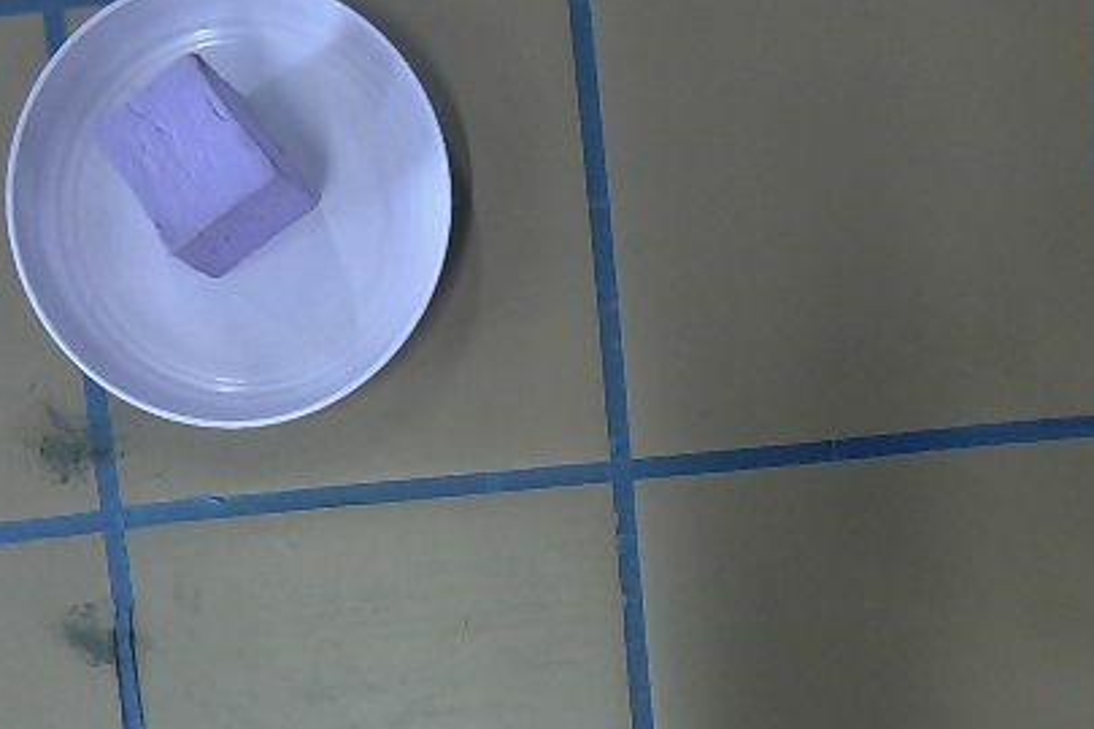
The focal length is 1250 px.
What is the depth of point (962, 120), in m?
0.57
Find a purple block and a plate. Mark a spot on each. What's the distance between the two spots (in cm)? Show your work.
Purple block: pixel (187, 144), depth ≈ 51.3 cm
Plate: pixel (271, 341), depth ≈ 57.7 cm
Difference across the image ≈ 7.3 cm
Depth difference = 57.7 − 51.3 = 6.4 cm
Total distance = √(difference across the image² + depth difference²) = √(7.3² + 6.4²) = 9.7 cm
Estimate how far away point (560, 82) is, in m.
0.57
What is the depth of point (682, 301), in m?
0.58
